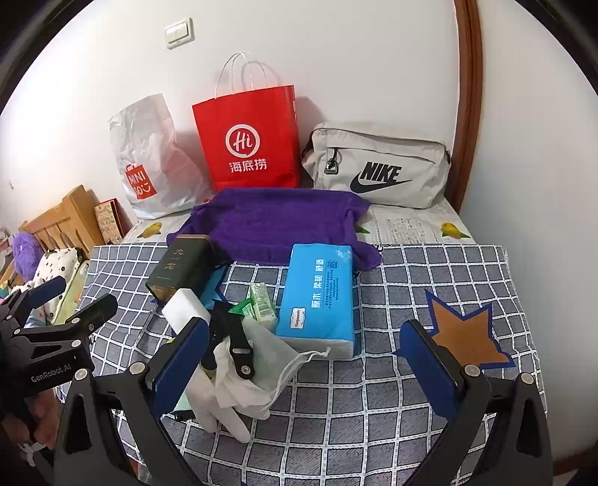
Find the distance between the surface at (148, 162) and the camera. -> Around 42.0 cm
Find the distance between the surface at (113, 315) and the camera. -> Around 13.0 cm
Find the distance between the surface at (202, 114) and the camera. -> Around 43.1 cm
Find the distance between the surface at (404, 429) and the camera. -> Around 18.1 cm
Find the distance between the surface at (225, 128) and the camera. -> Around 45.6 cm
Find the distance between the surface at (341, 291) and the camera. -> Around 27.4 cm
